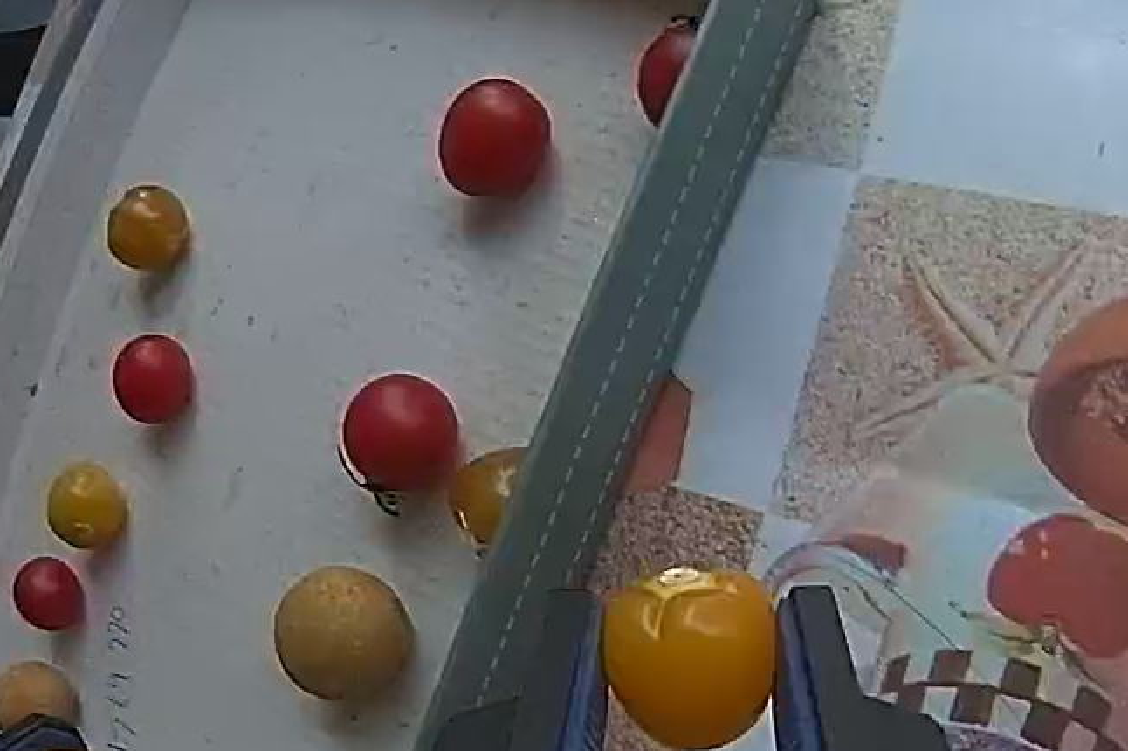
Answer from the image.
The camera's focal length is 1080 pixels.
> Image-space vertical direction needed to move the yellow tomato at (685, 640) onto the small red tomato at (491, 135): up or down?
Up
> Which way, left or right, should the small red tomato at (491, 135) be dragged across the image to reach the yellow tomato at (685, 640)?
Right
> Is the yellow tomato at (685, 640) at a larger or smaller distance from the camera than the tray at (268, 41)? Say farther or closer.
Closer
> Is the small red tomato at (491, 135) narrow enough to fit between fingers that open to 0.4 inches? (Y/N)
N
